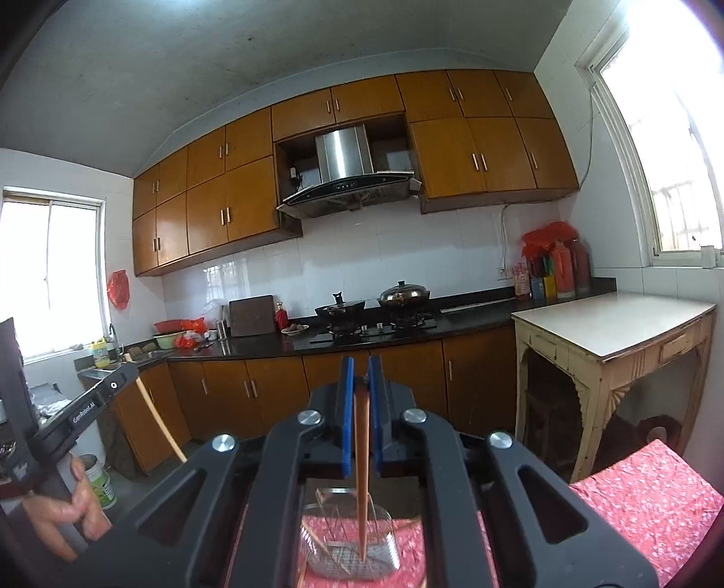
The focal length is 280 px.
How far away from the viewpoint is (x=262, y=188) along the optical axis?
1.607m

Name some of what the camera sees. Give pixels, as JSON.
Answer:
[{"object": "red floral tablecloth", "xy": [647, 493]}, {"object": "basket", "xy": [385, 556]}]

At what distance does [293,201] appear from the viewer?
1.512 meters

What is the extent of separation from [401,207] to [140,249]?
220.0 centimetres

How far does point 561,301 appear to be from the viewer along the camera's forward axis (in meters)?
1.331

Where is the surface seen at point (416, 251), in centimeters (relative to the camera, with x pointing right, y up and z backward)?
(37.8, 29.9, -184.5)

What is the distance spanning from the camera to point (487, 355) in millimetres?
1288

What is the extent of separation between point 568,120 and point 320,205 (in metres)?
1.759

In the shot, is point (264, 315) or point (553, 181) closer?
point (553, 181)

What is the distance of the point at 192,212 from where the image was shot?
171.0cm

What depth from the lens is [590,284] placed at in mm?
1344

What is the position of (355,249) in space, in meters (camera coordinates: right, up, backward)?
(-0.036, 0.315, -1.910)

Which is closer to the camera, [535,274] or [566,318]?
[566,318]

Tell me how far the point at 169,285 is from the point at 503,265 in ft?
9.488

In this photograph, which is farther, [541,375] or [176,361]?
[176,361]

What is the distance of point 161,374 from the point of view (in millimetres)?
1534

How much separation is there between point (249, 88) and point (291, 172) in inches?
32.15

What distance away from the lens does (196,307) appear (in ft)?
7.136
